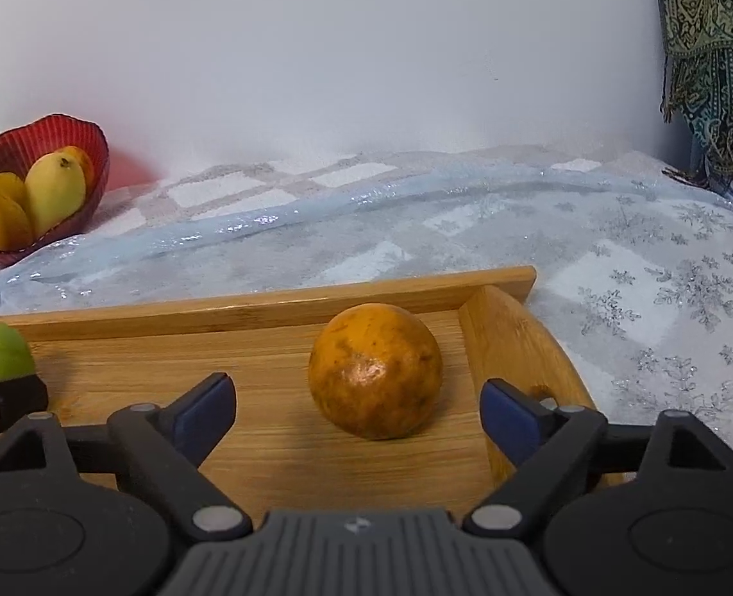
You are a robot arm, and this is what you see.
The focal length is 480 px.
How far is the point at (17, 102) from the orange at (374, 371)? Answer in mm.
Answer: 697
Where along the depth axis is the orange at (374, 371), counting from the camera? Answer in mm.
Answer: 169
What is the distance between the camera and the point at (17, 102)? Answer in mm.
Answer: 522
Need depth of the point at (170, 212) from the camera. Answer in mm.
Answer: 455
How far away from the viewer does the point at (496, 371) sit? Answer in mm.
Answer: 203
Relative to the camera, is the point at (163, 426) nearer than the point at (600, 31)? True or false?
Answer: True
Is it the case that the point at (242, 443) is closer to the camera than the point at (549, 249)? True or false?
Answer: True
